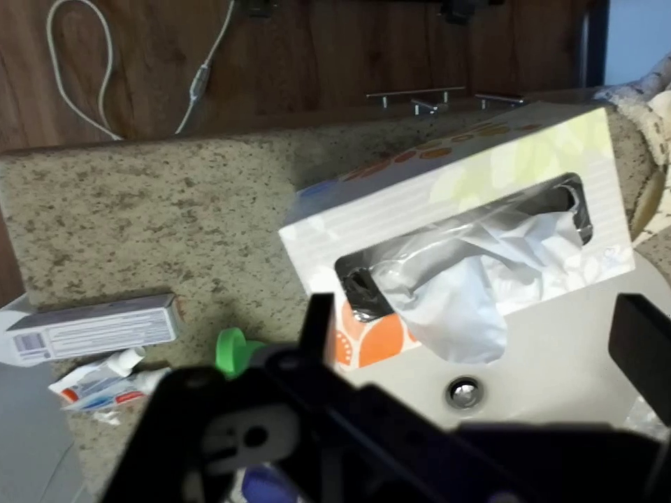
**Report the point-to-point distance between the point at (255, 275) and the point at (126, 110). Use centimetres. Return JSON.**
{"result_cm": 96.2}

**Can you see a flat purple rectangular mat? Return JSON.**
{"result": false}

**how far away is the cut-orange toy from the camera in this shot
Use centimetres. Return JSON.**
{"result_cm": null}

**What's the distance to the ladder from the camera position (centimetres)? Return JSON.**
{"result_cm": null}

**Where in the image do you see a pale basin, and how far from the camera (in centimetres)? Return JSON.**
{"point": [553, 376], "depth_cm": 64.5}

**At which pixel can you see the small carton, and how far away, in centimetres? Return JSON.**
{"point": [96, 331], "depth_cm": 47.0}

